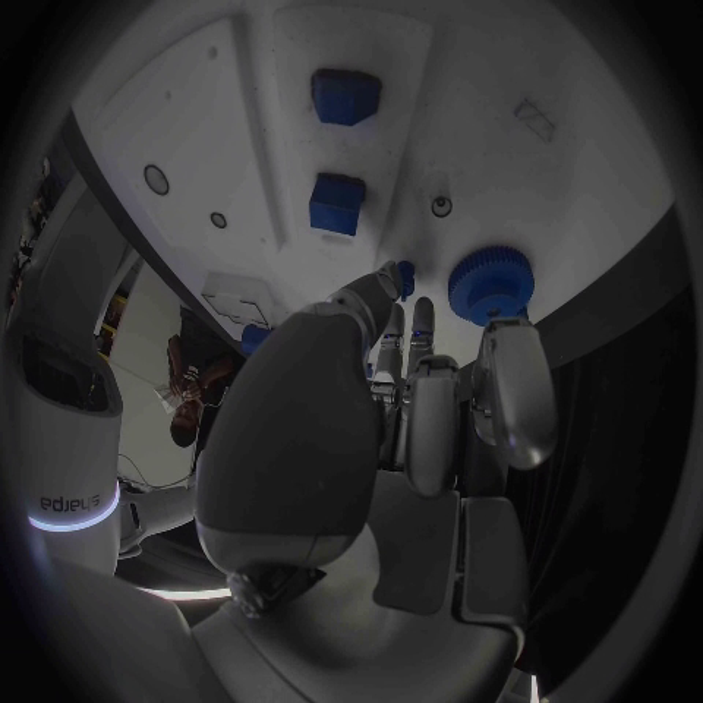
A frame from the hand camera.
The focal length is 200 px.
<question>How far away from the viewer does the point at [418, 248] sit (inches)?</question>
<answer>4.6 inches</answer>
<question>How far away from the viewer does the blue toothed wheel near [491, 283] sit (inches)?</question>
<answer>4.1 inches</answer>
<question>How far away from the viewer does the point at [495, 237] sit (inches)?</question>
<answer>3.6 inches</answer>
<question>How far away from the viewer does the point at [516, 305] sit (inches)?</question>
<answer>4.2 inches</answer>
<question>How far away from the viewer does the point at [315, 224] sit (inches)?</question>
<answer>3.2 inches</answer>
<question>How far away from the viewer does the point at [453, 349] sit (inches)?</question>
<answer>8.7 inches</answer>
